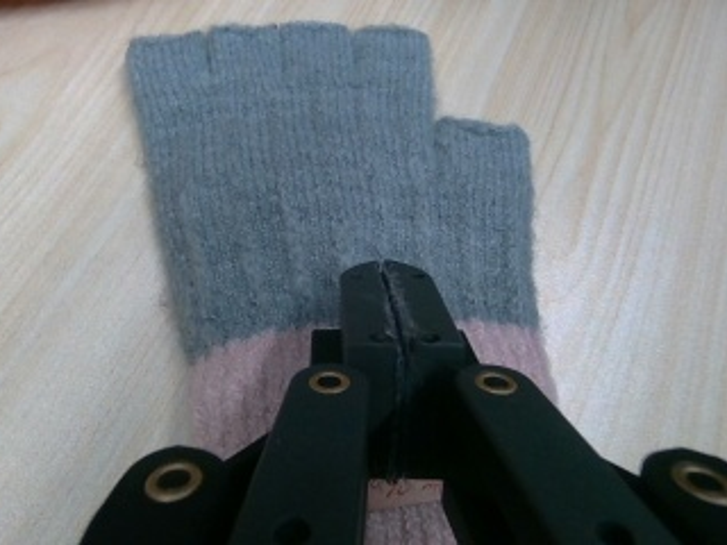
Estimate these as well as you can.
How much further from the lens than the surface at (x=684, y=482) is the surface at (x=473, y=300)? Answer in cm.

5.9 centimeters

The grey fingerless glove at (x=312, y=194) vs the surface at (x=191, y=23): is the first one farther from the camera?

no

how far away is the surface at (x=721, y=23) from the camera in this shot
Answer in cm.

19.5 centimeters

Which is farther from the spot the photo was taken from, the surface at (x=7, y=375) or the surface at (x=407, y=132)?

the surface at (x=407, y=132)

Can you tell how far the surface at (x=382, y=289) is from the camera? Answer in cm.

9.4 centimeters

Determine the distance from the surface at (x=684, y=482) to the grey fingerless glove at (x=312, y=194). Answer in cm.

10.3 centimeters

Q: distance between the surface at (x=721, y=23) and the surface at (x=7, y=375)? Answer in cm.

26.5 centimeters

